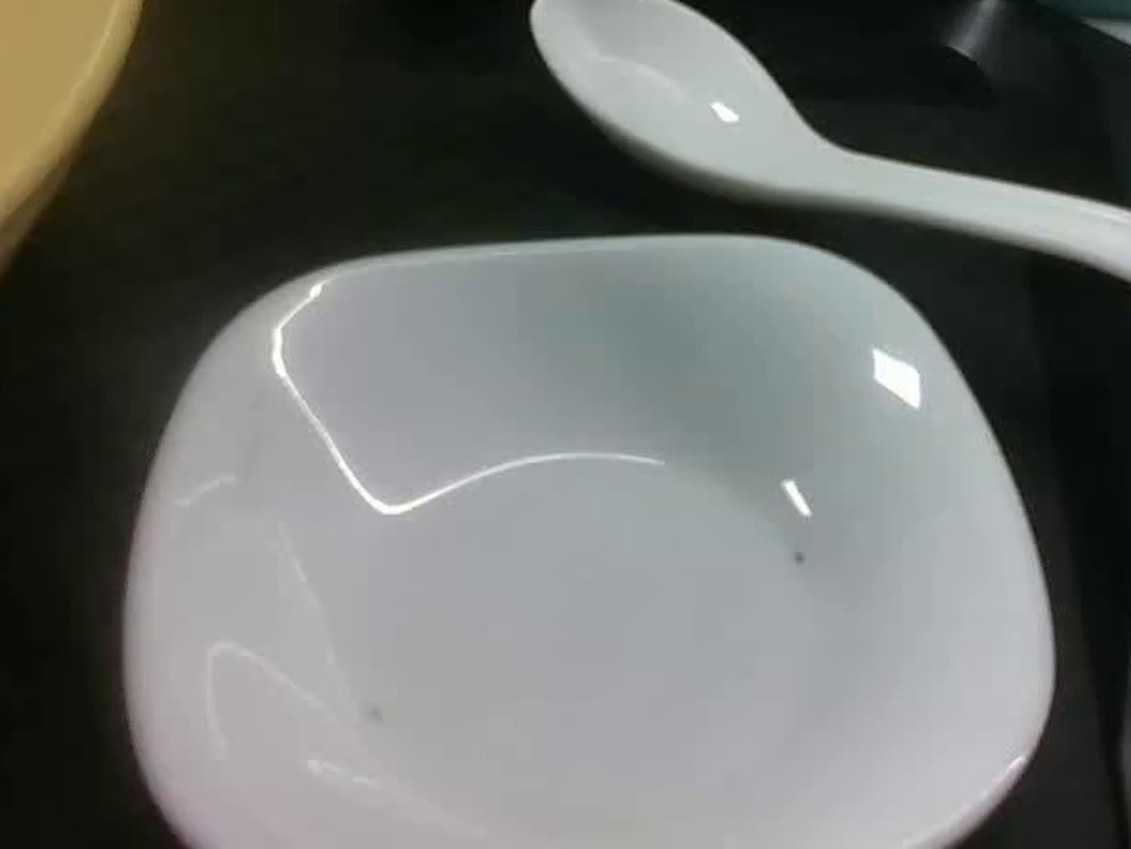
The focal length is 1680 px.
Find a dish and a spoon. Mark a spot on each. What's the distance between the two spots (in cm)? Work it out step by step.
Dish: pixel (576, 550), depth ≈ 27.8 cm
Spoon: pixel (836, 173), depth ≈ 33.8 cm
Offset across the image ≈ 7.8 cm
Depth offset = 33.8 - 27.8 = 6.0 cm
Distance = √(offset across the image² + depth offset²) = √(7.8² + 6.0²) = 9.8 cm
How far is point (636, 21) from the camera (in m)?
0.373
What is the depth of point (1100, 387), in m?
0.305
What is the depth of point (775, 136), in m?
0.352
